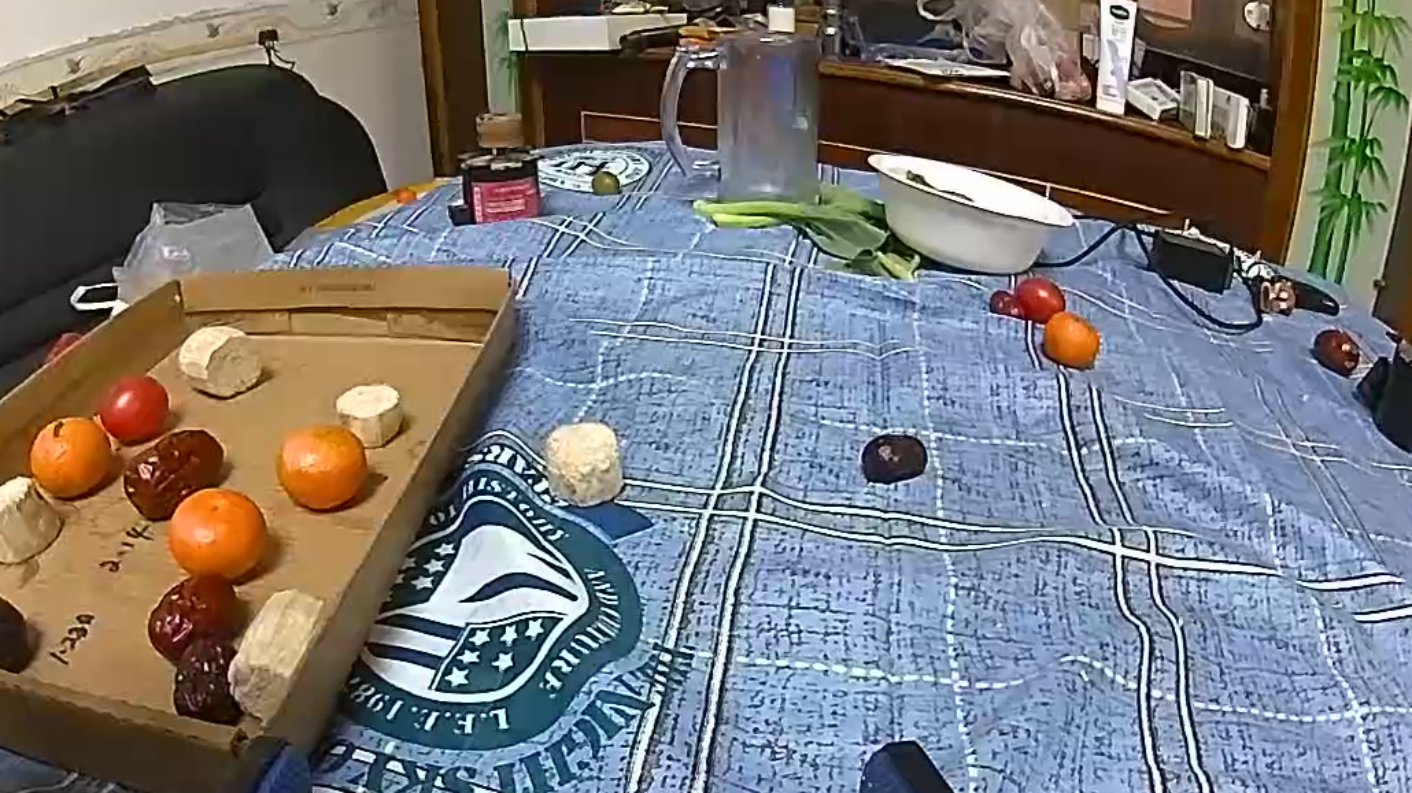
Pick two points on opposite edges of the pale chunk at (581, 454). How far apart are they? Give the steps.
Physical size ≈ 3.2 cm
Endpoints: (574, 422), (593, 508)
Size in the image = √((593 − 574)² + (508 − 422)²) = 88 px
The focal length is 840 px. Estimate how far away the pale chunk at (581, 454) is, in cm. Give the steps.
Distance from the camera = focal length × physical size ÷ size in the image = 840 × 3.2 ÷ 88 = 30.5 cm
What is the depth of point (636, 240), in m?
0.563
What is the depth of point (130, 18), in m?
1.146
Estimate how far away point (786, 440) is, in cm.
33.3
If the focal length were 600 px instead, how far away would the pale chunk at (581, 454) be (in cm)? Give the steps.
Distance from the camera = focal length × physical size ÷ size in the image = 600 × 3.2 ÷ 88 = 21.8 cm
